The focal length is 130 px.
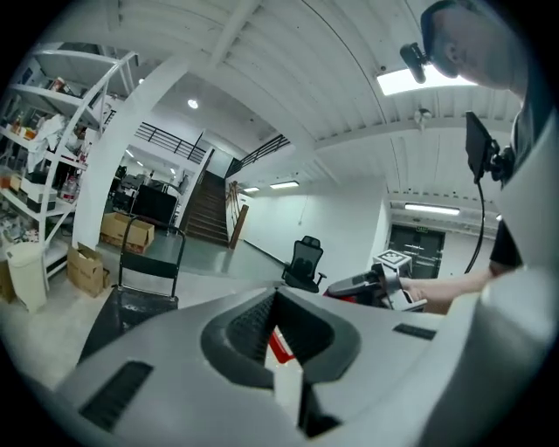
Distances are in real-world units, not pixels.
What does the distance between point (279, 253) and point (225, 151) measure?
7.335 m

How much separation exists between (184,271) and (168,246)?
2.809 feet

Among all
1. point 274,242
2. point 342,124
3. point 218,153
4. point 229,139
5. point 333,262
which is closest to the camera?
point 342,124

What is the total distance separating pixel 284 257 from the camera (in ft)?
12.042

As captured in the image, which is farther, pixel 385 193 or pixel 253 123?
pixel 253 123

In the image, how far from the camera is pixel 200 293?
1414mm

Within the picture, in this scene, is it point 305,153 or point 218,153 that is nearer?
point 305,153

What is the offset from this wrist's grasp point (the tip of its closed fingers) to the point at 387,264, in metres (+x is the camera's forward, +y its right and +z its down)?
(0.101, 0.206, 0.025)

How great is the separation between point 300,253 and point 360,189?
6.320 feet

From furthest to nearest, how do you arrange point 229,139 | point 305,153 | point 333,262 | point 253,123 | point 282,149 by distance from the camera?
point 229,139
point 253,123
point 282,149
point 333,262
point 305,153

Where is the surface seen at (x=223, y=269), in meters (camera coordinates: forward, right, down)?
(1.890, -0.850, 0.695)

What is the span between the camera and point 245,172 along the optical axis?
4643 millimetres

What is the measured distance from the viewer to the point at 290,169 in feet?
11.393

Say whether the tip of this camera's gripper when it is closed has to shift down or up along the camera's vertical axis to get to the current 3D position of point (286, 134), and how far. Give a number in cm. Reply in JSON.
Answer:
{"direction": "up", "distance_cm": 150.9}

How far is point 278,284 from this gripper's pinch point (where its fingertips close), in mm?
2302

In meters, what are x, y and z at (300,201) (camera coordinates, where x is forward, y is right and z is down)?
(3.828, 0.659, -0.679)

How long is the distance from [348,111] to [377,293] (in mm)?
2119

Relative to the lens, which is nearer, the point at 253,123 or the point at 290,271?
the point at 290,271

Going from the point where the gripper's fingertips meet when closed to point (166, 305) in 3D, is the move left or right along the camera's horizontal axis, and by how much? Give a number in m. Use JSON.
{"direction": "left", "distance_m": 0.950}

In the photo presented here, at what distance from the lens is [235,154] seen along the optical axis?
7723 millimetres

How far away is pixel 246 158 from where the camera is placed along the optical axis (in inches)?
219.61

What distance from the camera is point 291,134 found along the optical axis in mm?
1917

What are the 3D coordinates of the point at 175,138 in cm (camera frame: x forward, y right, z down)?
(494.7, -519.7, -433.3)

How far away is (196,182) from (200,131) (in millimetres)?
5499

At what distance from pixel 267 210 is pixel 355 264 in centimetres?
354.8

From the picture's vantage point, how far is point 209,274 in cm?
153.6

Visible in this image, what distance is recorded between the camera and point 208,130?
5928 mm
